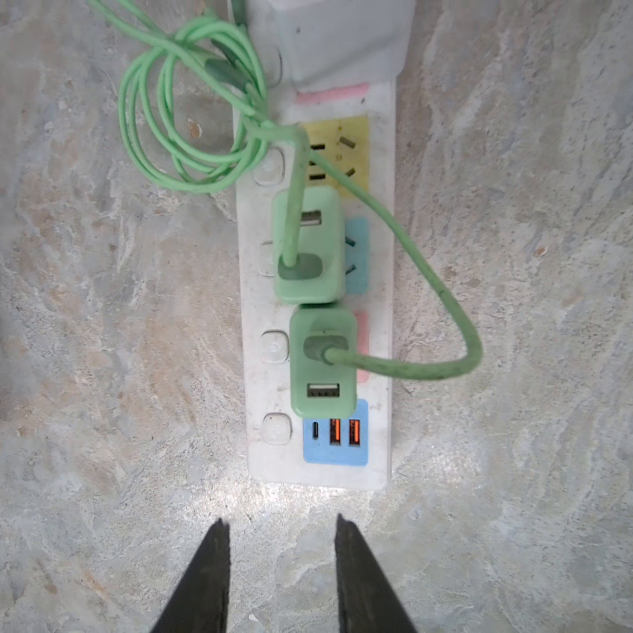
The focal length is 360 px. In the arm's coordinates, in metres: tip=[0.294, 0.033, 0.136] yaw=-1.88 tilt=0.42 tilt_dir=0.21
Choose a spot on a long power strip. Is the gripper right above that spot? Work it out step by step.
Long power strip: pixel (320, 475)
Spot straight below the gripper: (327, 418)
Gap right in the image ≈ -0.003 m
Gap up in the image ≈ -0.030 m
Image right, in the arm's axes = (cos(yaw), sin(yaw)) = (cos(-1.88), sin(-1.88)) = (-0.304, -0.953)
Image up, in the arm's axes = (-sin(yaw), cos(yaw)) = (0.953, -0.304)
Move = gap right × image right + gap up × image up = -0.003 × (-0.304, -0.953) + (-0.030) × (0.953, -0.304) = (-0.028, 0.012) m
Target = tip + move = (0.294, 0.033) + (-0.028, 0.012) = (0.266, 0.045) m
Length of the move = √((-0.028)² + 0.012²) = 0.030 m
Lined up (within 0.02 m)? 0.030 ≥ 0.02, so no
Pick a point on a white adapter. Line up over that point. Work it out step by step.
White adapter: pixel (331, 37)
Spot straight below the gripper: (327, 418)
Gap right in the image ≈ 0.003 m
Gap up in the image ≈ 0.151 m
Image right, in the arm's axes = (cos(yaw), sin(yaw)) = (cos(-1.88), sin(-1.88)) = (-0.304, -0.953)
Image up, in the arm's axes = (-sin(yaw), cos(yaw)) = (0.953, -0.304)
Move = gap right × image right + gap up × image up = 0.003 × (-0.304, -0.953) + 0.151 × (0.953, -0.304) = (0.143, -0.049) m
Target = tip + move = (0.294, 0.033) + (0.143, -0.049) = (0.437, -0.016) m
Length of the move = √(0.143² + (-0.049)²) = 0.151 m
Already lined up (within 0.02 m)? 0.151 ≥ 0.02, so no
